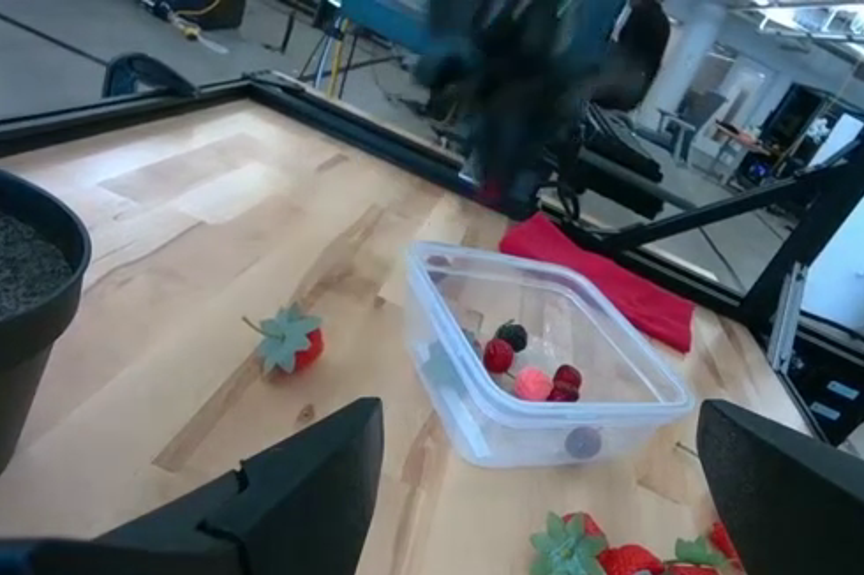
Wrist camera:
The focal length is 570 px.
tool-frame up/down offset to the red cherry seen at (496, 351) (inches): down by 4.3
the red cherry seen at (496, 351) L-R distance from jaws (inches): left by 0.3
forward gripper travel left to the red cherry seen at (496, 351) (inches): 11.5
